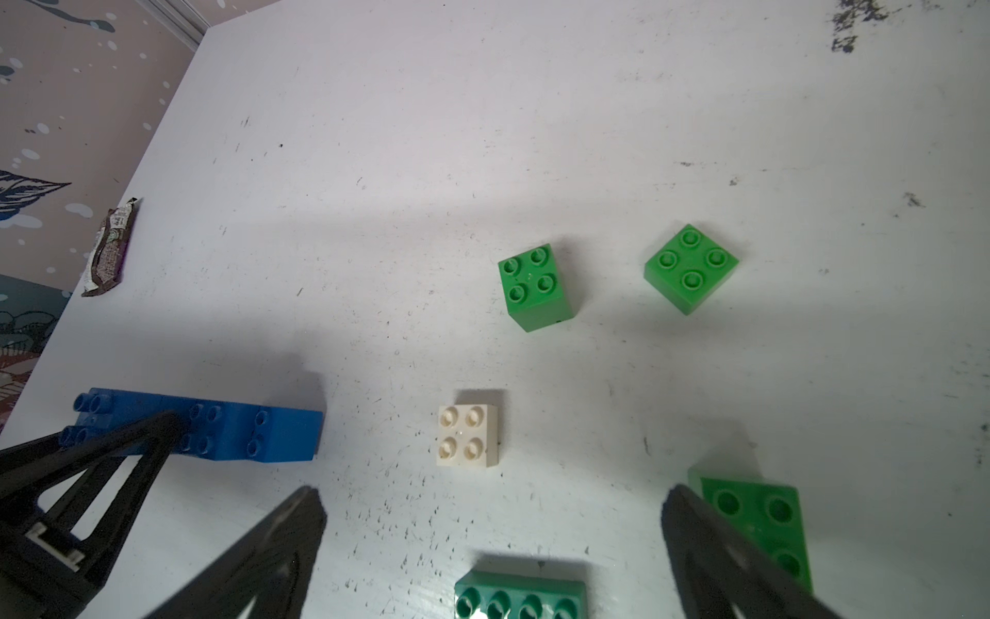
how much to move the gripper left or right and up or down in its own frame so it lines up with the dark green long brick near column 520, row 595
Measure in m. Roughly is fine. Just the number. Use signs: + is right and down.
(0.01, 0.10)

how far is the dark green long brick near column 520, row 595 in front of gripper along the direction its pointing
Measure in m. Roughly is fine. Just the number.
0.03

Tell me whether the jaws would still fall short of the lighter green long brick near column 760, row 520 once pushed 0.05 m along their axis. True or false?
false

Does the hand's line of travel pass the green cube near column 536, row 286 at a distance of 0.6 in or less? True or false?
false

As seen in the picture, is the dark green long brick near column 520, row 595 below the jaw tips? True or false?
true

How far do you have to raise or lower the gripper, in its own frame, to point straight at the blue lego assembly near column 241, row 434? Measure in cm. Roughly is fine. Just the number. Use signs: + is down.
8

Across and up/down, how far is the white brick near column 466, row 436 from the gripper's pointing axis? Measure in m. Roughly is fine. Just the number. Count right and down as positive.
(-0.02, 0.06)

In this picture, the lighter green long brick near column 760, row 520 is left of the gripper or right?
right

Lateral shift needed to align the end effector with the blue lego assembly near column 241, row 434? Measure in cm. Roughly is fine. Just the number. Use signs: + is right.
-16

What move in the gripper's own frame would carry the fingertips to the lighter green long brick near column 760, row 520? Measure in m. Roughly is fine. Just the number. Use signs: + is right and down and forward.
(0.10, 0.04, 0.02)

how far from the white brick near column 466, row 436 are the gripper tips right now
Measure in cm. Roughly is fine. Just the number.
11

